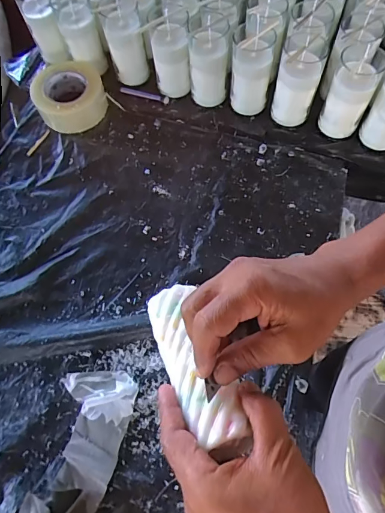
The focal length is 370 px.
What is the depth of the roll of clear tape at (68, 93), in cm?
67.3
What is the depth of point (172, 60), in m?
0.622
